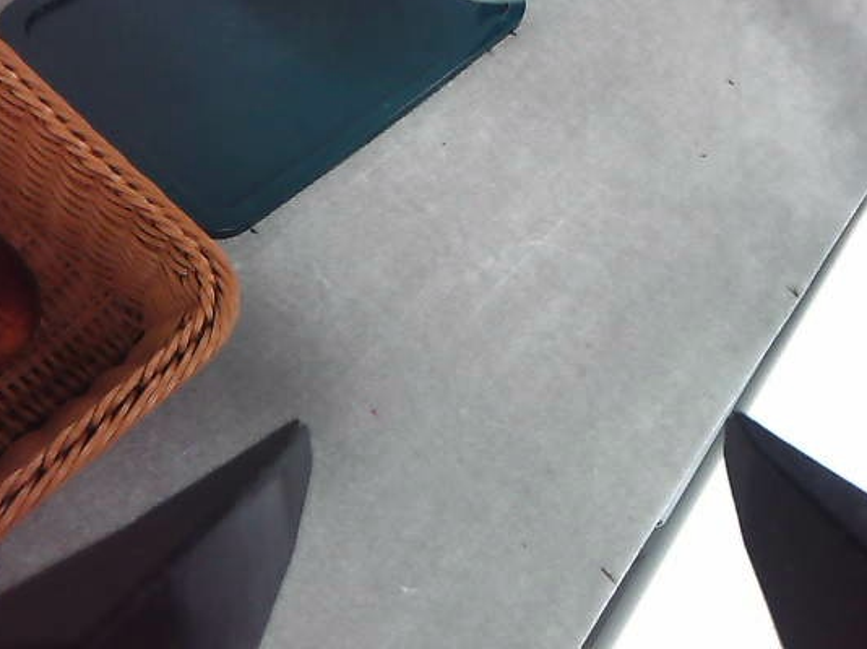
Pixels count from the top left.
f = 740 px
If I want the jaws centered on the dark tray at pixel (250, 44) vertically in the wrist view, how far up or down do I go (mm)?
Up by 40 mm.
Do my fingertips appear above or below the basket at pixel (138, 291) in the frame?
Below.
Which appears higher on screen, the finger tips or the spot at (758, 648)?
The finger tips.
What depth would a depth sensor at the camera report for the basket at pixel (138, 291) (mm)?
Approximately 320 mm.
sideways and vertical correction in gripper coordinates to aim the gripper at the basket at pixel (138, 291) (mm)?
Left by 166 mm / down by 54 mm.
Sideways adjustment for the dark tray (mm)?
Left by 149 mm.
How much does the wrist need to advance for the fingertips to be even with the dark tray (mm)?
Approximately 318 mm.
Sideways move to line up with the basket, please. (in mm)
Left by 166 mm.
